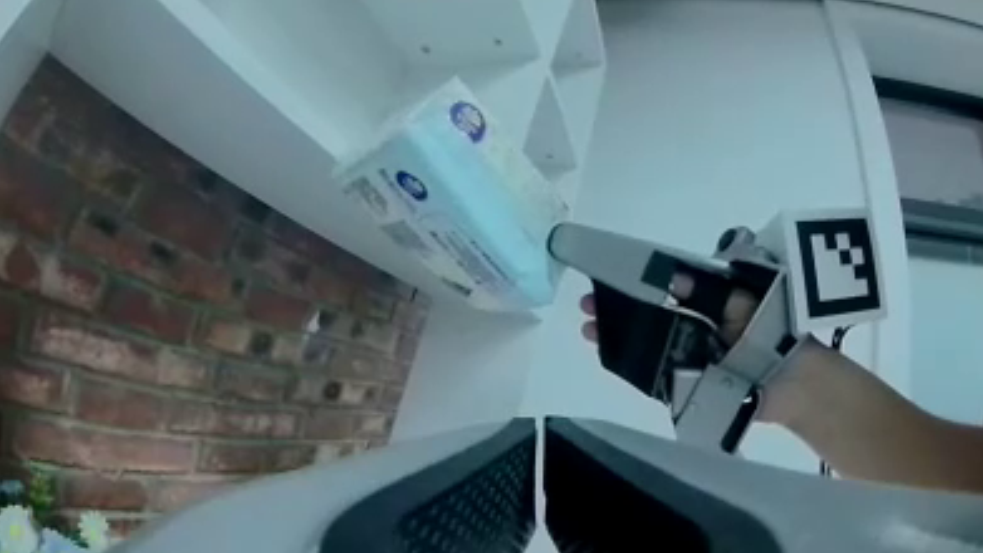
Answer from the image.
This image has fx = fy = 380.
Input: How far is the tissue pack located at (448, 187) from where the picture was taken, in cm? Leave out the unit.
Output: 17
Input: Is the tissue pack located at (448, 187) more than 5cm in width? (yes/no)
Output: yes
